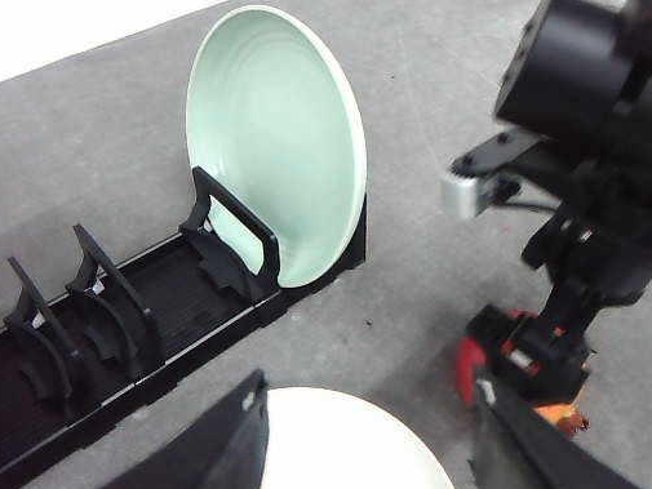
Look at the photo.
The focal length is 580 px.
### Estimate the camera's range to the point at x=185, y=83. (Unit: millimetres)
679 mm

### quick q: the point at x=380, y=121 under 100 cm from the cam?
yes

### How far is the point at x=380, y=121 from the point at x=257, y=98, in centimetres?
20 cm

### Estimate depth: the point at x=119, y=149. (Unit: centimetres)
60 cm

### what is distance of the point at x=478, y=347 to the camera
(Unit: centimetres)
36 cm

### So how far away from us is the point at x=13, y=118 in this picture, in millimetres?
646 mm

